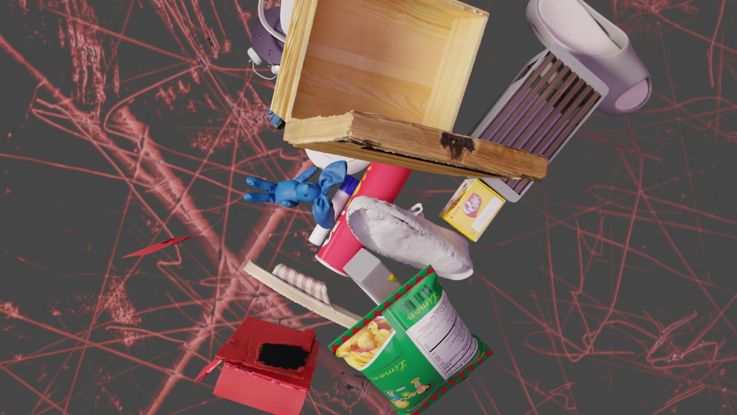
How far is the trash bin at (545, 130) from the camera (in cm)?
86.7
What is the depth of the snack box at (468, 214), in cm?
87.9
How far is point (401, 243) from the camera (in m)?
0.825
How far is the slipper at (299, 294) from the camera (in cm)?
88.7
